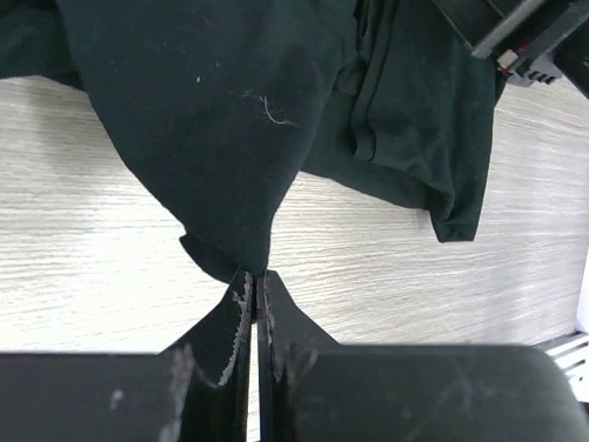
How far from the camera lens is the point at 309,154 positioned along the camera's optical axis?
32.2cm

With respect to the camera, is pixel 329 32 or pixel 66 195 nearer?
pixel 66 195

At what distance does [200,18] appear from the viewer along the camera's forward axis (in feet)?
0.829

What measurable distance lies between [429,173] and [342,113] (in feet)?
0.349

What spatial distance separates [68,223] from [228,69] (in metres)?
0.125

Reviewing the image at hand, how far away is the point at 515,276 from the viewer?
57.6 centimetres

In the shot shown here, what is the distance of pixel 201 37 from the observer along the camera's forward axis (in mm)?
254

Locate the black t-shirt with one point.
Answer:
[232, 111]

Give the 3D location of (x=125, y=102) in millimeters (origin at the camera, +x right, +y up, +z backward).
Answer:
(-85, 59, -225)

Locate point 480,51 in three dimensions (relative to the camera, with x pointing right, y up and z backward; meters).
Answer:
(0.107, 0.098, -0.270)

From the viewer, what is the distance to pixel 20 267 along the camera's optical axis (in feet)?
0.732

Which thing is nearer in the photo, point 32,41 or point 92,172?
point 32,41

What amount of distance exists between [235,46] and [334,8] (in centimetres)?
8.8

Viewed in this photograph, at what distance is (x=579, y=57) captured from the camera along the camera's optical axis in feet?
0.833

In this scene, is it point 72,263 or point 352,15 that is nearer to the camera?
point 72,263

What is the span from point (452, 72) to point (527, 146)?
0.643 ft

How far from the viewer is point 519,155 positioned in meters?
0.532

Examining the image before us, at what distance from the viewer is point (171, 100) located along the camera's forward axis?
0.792 ft
